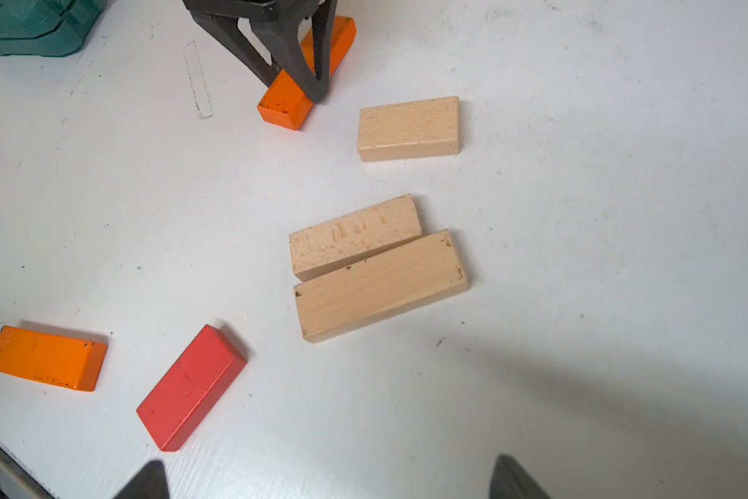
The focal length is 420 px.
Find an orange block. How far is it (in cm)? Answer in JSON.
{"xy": [53, 359], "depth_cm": 28.4}
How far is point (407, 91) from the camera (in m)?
0.283
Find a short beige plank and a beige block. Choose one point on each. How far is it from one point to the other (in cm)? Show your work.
Short beige plank: pixel (410, 276), depth ≈ 22.0 cm
Beige block: pixel (402, 131), depth ≈ 25.6 cm
Difference in the image plane ≈ 8.0 cm
Depth difference = 25.6 − 22.0 = 3.6 cm
Straight-line distance = √(difference in the image plane² + depth difference²) = √(8.0² + 3.6²) = 8.8 cm
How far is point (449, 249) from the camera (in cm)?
21.9
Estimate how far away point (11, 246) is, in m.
0.361
